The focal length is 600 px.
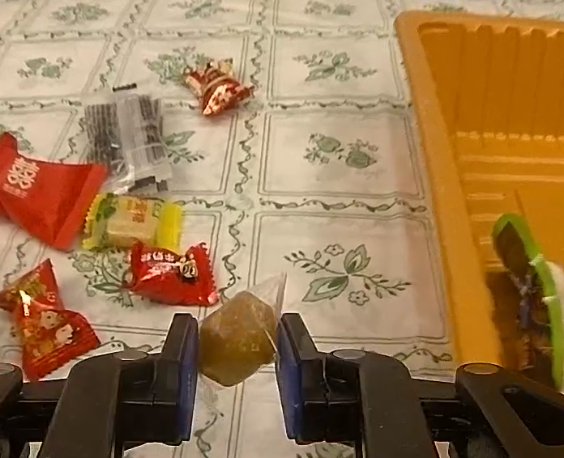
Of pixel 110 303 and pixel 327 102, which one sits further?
pixel 327 102

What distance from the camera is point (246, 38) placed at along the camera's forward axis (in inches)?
16.08

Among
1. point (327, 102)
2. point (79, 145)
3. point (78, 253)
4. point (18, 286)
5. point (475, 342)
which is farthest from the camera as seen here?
point (327, 102)

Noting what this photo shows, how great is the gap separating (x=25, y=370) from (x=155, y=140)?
0.443 ft

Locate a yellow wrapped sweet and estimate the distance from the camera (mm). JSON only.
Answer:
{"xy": [133, 223], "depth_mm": 267}

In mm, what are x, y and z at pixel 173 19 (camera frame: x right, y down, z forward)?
(-81, -158, 434)

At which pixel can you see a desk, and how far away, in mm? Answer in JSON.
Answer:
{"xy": [319, 13], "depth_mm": 436}

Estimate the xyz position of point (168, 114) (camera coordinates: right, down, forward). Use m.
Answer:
(-0.067, -0.068, 0.352)

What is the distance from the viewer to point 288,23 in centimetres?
42.5

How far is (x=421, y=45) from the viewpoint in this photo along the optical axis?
0.929 ft

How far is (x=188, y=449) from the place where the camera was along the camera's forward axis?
203 mm

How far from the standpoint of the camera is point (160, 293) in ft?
0.807

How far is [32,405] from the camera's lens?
81 mm

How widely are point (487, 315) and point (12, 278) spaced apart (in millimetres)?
203

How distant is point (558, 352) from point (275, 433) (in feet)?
0.342

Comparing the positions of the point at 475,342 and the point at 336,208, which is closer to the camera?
the point at 475,342

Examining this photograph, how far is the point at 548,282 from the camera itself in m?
0.211

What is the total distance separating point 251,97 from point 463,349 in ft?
0.793

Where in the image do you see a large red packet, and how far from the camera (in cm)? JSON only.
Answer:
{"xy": [32, 191], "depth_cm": 26.8}

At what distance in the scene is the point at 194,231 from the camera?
28.2cm
